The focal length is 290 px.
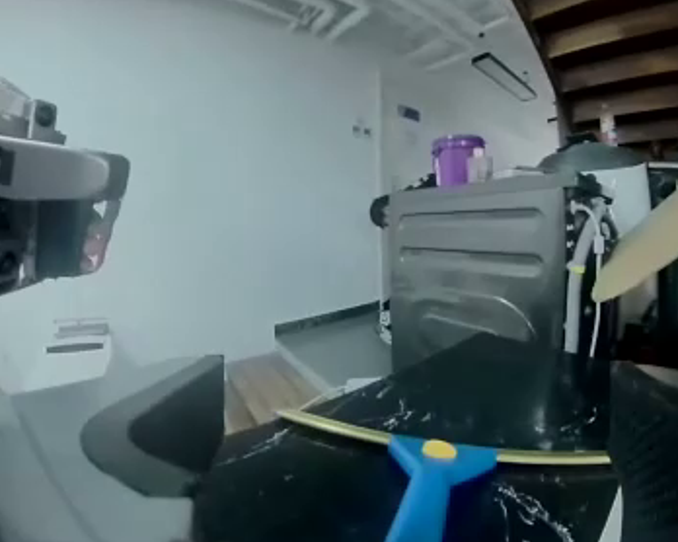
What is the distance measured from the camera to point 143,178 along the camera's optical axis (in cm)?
154.1

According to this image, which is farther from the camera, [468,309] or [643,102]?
[643,102]

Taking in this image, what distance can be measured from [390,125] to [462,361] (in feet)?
8.056

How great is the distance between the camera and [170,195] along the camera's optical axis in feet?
5.382

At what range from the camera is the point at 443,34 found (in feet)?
6.051

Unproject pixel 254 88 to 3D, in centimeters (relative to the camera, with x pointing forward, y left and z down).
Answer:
(175.7, 61.4, -118.6)

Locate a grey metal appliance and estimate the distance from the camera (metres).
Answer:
[482,262], 0.605 metres

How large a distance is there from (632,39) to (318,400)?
2.555 metres

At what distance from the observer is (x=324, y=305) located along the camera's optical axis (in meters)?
2.307

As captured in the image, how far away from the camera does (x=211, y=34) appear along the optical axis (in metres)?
1.528

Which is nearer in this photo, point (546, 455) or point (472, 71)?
point (546, 455)

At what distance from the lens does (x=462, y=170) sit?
739mm

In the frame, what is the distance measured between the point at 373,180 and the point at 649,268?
227.3 centimetres

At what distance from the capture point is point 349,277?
2403mm

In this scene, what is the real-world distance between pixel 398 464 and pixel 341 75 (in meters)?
2.517

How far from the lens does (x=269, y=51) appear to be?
5.742ft

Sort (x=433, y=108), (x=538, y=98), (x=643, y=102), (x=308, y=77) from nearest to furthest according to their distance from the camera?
(x=643, y=102) < (x=308, y=77) < (x=433, y=108) < (x=538, y=98)

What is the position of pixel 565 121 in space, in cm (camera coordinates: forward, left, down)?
(149.5, -156.2, -101.6)
